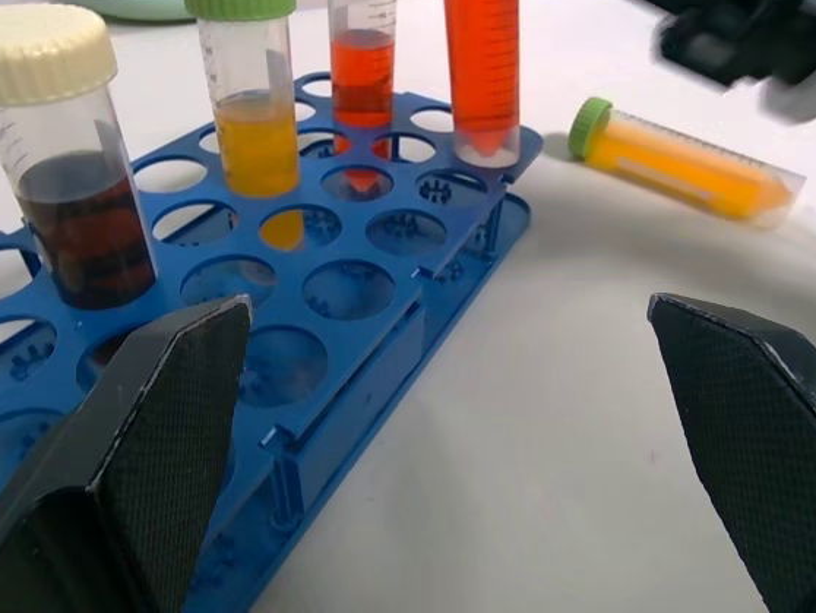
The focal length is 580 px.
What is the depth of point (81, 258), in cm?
15.2
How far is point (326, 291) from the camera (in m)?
0.200
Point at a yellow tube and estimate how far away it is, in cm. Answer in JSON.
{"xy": [682, 160], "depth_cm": 30.4}
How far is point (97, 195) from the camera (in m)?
0.145
